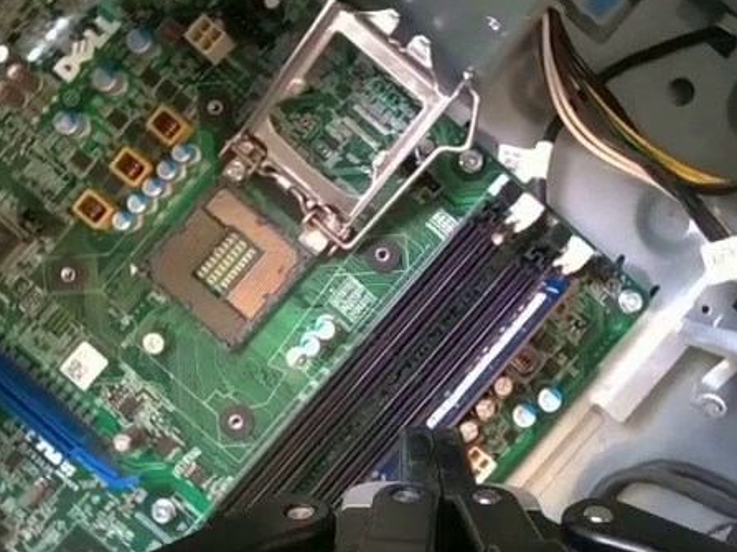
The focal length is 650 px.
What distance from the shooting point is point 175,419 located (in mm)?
223

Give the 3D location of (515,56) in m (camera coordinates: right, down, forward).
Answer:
(0.052, -0.077, 0.224)

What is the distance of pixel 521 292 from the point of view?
0.702ft

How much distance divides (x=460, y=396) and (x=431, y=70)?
0.317ft

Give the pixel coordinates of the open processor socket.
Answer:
[243, 257]

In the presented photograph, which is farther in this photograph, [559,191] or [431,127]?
[559,191]

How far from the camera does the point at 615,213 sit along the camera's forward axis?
8.98 inches

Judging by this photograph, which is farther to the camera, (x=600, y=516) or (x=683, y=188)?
(x=683, y=188)

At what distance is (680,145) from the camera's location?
0.23 m

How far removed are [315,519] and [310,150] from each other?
14.0 centimetres

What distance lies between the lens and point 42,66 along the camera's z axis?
0.711ft

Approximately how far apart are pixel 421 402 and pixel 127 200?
4.66 inches

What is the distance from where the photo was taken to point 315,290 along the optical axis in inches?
8.65

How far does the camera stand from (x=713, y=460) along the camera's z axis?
235mm

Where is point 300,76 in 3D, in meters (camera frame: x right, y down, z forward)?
(-0.021, -0.062, 0.199)

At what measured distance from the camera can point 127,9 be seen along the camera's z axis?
21.5 centimetres

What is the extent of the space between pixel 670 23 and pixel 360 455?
0.18 metres

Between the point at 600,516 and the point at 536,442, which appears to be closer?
the point at 600,516
